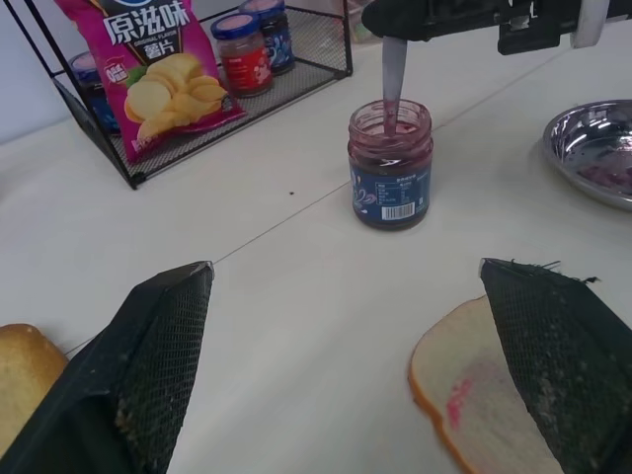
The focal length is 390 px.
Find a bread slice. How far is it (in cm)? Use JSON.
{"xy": [461, 384], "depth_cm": 19.2}
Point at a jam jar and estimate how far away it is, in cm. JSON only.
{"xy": [389, 165], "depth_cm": 24.9}
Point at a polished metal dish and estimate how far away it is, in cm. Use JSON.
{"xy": [587, 142], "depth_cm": 31.1}
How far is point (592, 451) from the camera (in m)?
0.061
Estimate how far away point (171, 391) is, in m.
0.072
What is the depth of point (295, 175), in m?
0.361
